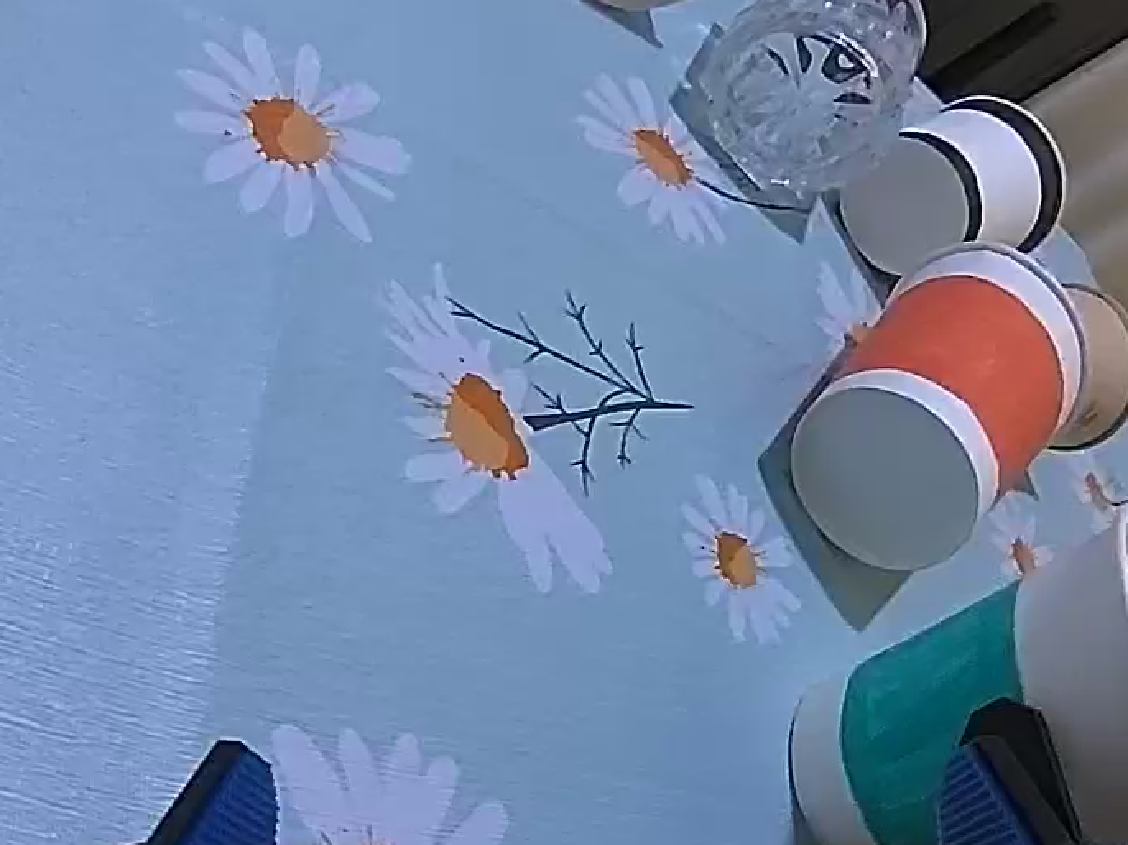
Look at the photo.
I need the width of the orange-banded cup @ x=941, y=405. roughly 58 millimetres
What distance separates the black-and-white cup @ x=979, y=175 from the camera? That's 351 millimetres.
